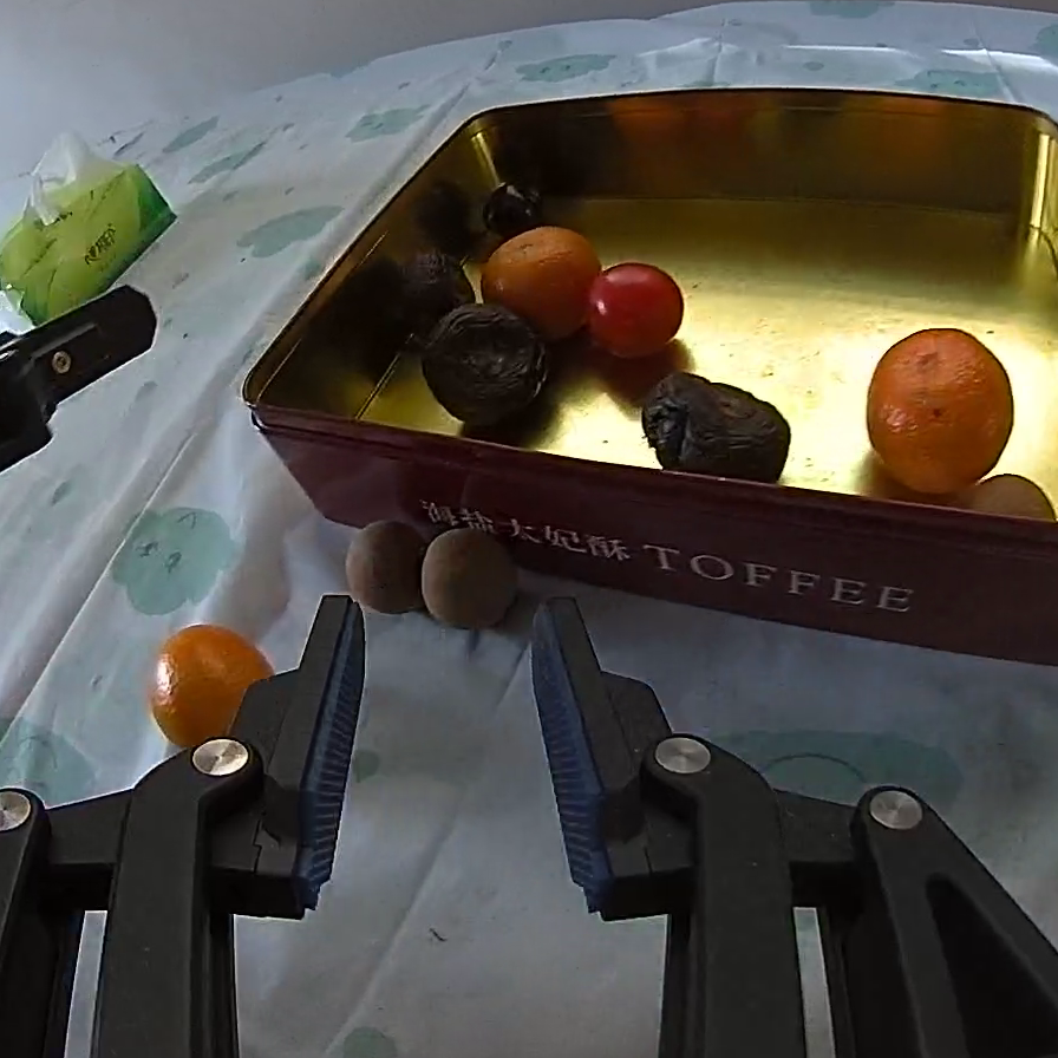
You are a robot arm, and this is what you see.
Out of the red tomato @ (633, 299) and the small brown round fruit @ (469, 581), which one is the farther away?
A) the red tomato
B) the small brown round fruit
A
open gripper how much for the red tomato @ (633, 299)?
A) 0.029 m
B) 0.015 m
A
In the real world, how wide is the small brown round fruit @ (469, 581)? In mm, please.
23 mm
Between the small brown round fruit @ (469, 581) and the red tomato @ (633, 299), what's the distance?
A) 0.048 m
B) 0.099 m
B
